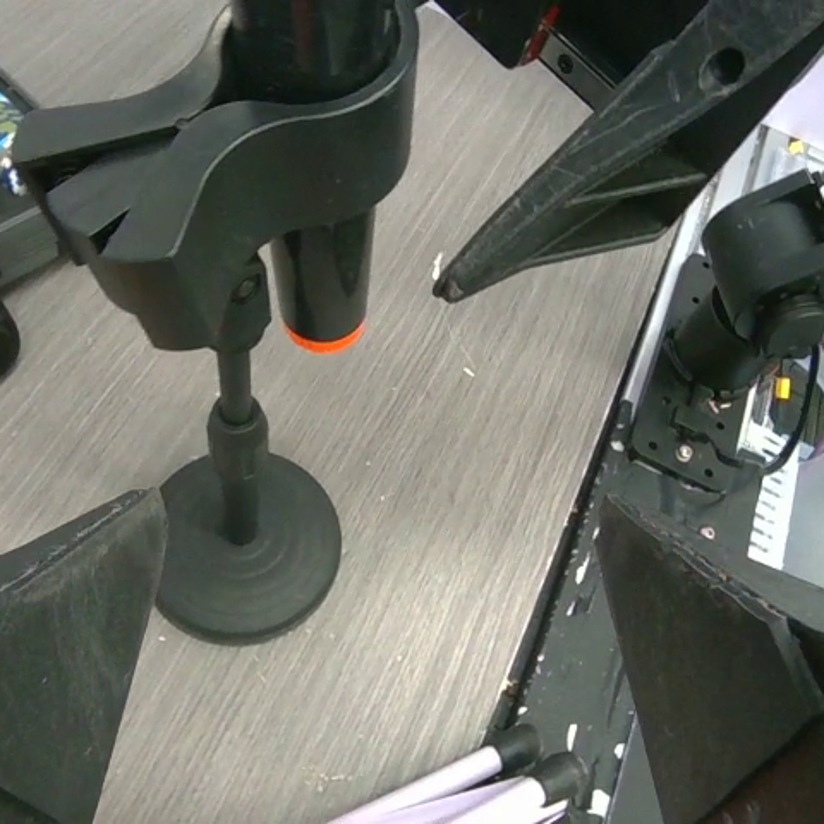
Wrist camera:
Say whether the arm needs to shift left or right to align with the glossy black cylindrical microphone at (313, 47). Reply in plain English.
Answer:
Going by the photo, left.
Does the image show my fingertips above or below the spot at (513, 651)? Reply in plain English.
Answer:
In the image, the fingertips are above the spot at (513, 651).
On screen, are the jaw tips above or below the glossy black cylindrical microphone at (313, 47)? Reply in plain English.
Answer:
The jaw tips appear below the glossy black cylindrical microphone at (313, 47) in the camera image.
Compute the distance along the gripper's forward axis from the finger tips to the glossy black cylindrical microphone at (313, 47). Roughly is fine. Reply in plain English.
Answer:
That'd be 3 in.
